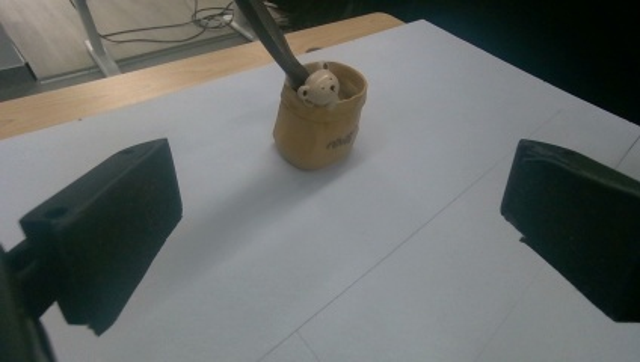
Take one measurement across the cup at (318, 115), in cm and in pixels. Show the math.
True span: about 7.6 cm
Edge pixels: (279, 106), (359, 125)
Apparent span = sqrt((359 - 279)^2 + (125 - 106)^2) = 82 px
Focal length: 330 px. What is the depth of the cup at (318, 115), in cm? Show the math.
Depth = focal length * true span / apparent span = 330 * 7.6 / 82 = 30.6 cm
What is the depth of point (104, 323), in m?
0.061
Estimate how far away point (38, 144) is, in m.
0.302
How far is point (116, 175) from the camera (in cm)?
6.5
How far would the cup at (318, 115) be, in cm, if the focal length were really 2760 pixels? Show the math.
Depth = focal length * true span / apparent span = 2760 * 7.6 / 82 = 255.8 cm
